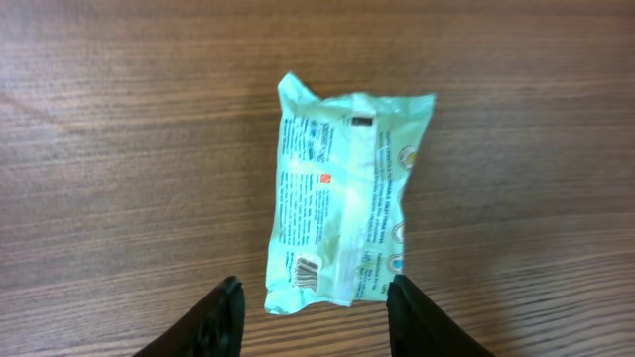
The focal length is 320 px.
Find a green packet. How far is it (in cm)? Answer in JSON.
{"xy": [351, 134], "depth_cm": 14.3}
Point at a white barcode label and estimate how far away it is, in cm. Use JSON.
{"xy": [308, 261], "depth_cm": 15.0}
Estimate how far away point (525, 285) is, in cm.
23.2
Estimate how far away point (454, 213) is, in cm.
21.1
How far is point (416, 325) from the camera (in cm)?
6.9
